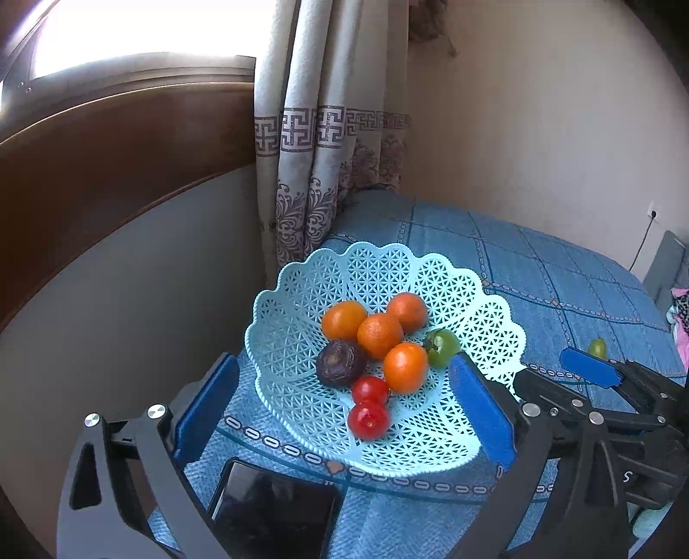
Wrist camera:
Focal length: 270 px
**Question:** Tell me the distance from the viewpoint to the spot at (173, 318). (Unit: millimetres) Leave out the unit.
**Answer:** 248

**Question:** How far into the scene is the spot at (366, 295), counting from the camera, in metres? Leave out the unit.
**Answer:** 0.269

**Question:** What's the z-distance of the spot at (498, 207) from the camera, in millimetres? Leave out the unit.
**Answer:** 1030

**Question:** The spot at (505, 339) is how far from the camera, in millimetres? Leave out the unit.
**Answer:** 191

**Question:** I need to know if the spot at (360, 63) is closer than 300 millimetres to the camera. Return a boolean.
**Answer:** false

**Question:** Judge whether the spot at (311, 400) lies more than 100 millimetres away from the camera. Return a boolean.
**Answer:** true

